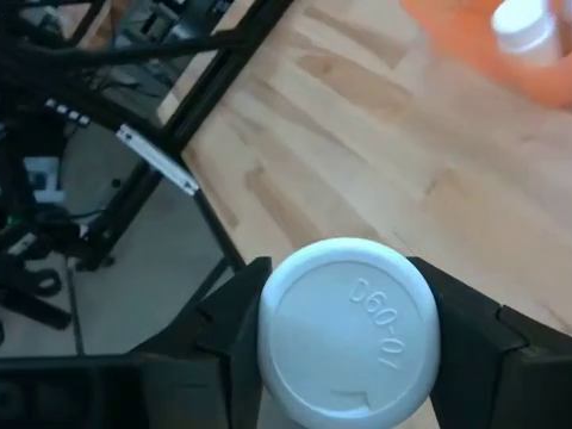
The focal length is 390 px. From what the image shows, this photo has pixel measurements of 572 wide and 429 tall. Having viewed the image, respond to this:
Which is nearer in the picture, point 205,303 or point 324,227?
point 205,303

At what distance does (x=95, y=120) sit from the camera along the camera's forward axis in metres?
0.590

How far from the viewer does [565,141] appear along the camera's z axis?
29.3 cm

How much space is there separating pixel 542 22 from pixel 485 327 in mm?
305

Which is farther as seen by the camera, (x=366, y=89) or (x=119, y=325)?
(x=119, y=325)

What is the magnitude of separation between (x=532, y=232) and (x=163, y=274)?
6.706 feet

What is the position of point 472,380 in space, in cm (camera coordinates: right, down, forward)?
(3.4, 3.0, 6.7)

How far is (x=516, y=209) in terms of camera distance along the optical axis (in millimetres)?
301

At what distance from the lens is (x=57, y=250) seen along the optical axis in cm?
69.4

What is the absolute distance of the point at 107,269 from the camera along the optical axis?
2.547 meters

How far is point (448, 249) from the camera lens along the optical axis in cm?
32.7

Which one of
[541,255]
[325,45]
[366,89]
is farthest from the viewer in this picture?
[325,45]

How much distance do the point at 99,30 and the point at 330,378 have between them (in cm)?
157.9

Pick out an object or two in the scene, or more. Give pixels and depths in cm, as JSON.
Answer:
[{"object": "bottle", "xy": [347, 331], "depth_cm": 8.0}]

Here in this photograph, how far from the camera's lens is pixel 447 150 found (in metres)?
0.358

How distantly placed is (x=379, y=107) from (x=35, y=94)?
0.459 m

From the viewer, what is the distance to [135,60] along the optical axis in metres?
0.570

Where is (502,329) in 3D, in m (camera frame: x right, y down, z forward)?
(0.036, 0.019, 0.063)
